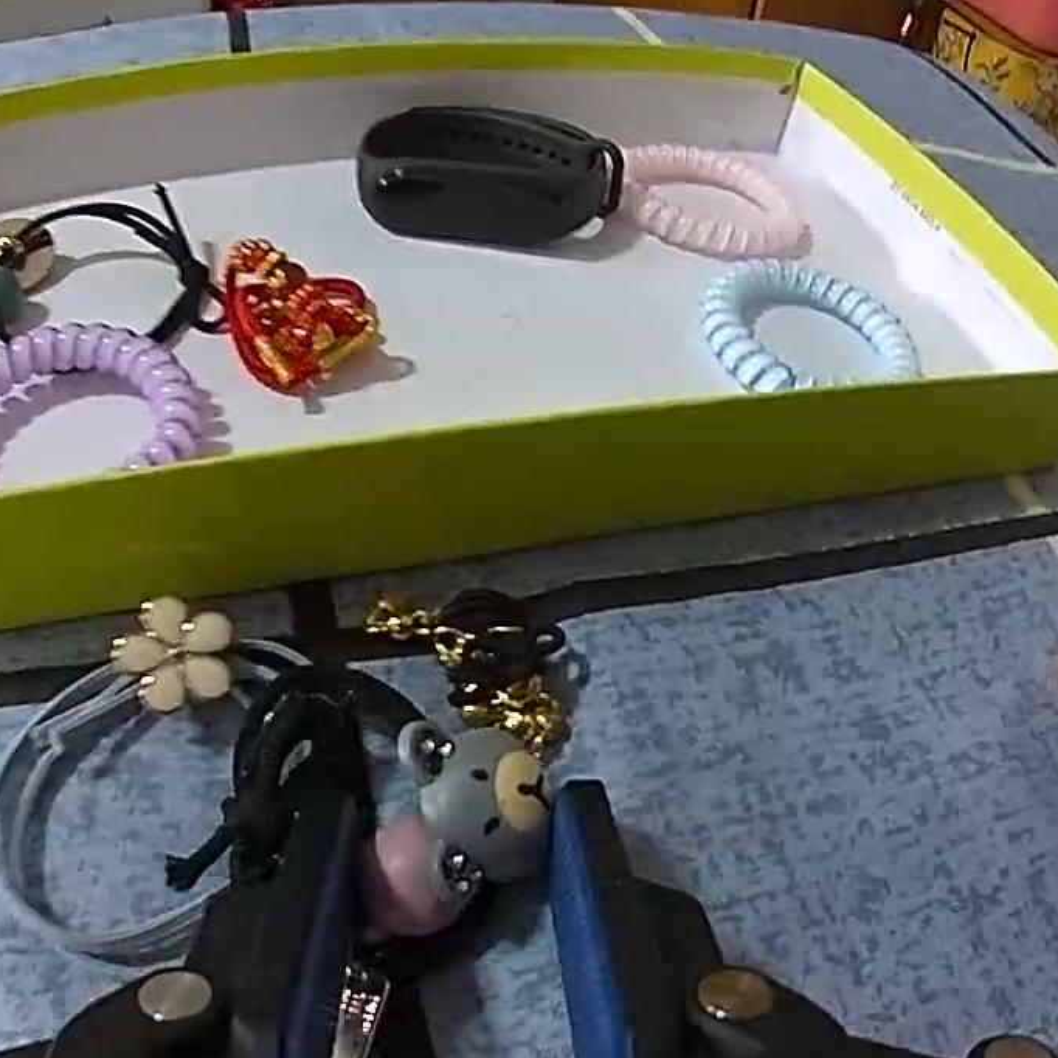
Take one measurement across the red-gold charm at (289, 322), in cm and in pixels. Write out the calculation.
True span: about 2.2 cm
Edges: (263, 382), (310, 276)
Span in pixels = sqrt((310 - 263)^2 + (382 - 276)^2) = 116 px
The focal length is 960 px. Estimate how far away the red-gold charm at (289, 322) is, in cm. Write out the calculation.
Distance from the camera = focal length * true span / span in pixels = 960 * 2.2 / 116 = 18.2 cm
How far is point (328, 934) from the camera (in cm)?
9.4
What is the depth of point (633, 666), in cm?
14.8
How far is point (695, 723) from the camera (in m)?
0.143
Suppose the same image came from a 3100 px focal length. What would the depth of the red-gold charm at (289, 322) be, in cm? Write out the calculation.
Distance from the camera = focal length * true span / span in pixels = 3100 * 2.2 / 116 = 58.8 cm
